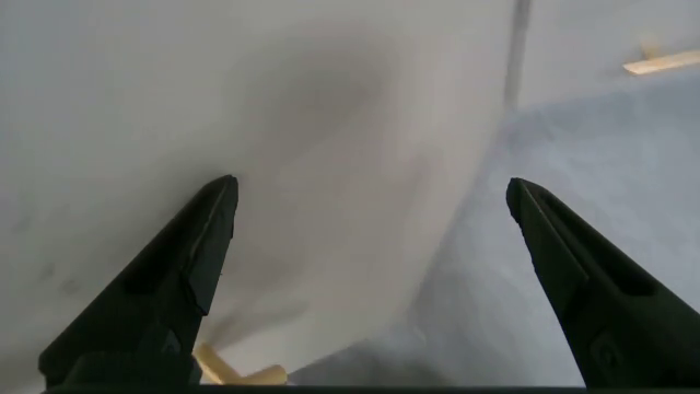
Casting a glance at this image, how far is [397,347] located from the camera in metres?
0.673

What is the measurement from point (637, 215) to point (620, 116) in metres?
0.173

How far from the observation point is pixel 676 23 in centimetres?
38.2

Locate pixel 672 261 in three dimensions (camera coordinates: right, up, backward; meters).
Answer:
(0.490, -0.098, -0.540)

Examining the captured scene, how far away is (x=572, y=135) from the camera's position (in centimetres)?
63.9

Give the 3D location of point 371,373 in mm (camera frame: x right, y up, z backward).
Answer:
(43, -337, -678)

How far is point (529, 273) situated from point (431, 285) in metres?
0.172

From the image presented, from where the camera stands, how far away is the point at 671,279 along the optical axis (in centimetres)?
53.5

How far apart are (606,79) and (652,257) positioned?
288 millimetres

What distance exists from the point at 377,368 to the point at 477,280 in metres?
0.249

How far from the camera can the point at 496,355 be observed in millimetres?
603

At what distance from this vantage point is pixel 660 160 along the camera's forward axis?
58.0 cm

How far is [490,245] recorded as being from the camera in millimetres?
656

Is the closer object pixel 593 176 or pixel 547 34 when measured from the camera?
pixel 547 34

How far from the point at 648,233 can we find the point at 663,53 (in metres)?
0.282

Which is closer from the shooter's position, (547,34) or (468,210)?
(547,34)

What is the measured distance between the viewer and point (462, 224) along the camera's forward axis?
2.253 ft

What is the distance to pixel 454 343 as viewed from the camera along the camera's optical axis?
0.635m

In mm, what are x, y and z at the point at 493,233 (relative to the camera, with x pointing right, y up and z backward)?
(268, -69, -660)

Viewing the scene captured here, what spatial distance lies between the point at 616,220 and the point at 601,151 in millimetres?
122

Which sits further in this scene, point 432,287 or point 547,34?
point 432,287
